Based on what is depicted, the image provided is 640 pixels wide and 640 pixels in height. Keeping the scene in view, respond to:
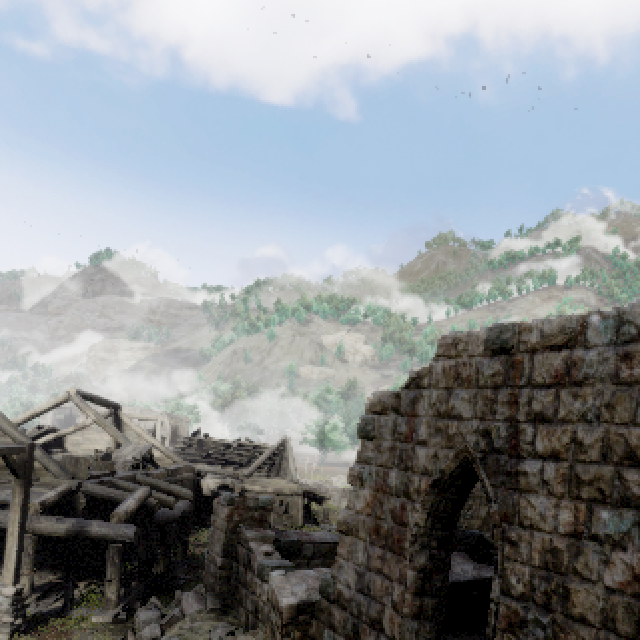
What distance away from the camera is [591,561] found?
6.88 metres

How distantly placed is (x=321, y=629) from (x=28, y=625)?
896 cm

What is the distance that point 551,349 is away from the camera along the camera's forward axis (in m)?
8.26

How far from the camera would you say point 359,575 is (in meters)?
11.1

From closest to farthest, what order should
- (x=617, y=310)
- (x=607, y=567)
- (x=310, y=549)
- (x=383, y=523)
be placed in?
1. (x=607, y=567)
2. (x=617, y=310)
3. (x=383, y=523)
4. (x=310, y=549)

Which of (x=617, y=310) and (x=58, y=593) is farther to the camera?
(x=58, y=593)

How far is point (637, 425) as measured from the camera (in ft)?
22.4

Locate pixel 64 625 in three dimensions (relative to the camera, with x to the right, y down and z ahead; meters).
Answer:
(-6.80, 8.22, 16.43)

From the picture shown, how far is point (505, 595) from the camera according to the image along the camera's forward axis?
791 cm

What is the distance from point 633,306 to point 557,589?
3533 millimetres

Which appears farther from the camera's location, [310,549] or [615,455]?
[310,549]

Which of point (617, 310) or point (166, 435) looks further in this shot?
point (166, 435)

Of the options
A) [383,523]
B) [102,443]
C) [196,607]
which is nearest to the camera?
[383,523]

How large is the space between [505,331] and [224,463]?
4351 centimetres

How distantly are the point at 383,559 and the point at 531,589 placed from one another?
11.4 feet

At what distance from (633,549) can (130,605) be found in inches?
625

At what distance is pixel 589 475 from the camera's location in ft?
23.7

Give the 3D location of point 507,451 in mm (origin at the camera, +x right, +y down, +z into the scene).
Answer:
(2627, 1868, 8527)

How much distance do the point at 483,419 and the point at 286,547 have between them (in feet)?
35.1

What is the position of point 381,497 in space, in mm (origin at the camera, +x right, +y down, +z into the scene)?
(1120, 3232, 11008)

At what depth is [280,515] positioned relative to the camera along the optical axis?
42.3 meters

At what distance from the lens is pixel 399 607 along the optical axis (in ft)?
32.3

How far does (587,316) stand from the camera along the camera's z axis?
7.87 m
